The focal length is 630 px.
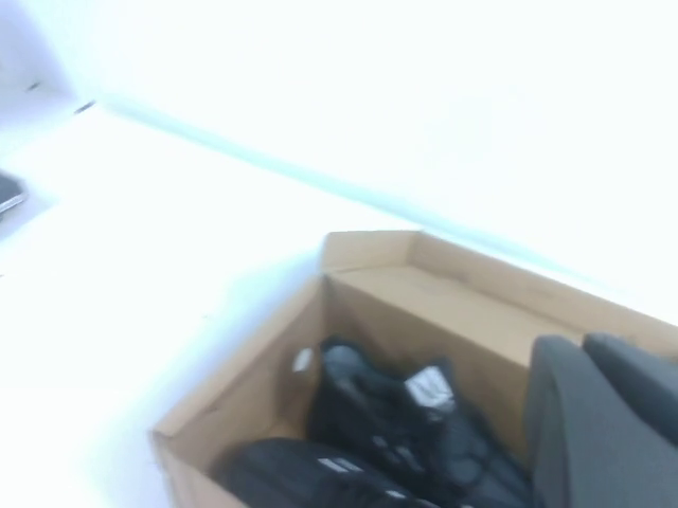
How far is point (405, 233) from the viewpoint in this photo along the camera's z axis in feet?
2.232

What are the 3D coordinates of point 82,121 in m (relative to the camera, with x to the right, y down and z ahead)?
(-0.444, -0.251, 1.150)

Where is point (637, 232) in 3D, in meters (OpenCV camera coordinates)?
(0.322, -0.030, 0.674)

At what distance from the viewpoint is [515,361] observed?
0.499 m

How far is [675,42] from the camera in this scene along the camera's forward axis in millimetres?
531

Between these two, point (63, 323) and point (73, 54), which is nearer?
point (63, 323)

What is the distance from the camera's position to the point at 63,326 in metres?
0.755

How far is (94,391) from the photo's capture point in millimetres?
676

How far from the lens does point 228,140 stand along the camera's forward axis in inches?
39.40

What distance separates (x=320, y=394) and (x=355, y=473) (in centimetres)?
10.0

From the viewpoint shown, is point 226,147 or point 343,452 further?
point 226,147

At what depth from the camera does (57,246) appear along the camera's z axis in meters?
0.874

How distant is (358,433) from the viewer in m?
0.524

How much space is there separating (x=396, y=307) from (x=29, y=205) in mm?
658

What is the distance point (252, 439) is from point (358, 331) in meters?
0.133

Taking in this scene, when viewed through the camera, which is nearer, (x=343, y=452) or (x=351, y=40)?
(x=343, y=452)

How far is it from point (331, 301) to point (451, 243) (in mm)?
176

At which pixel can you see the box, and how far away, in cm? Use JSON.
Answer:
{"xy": [444, 307], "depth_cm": 56.4}
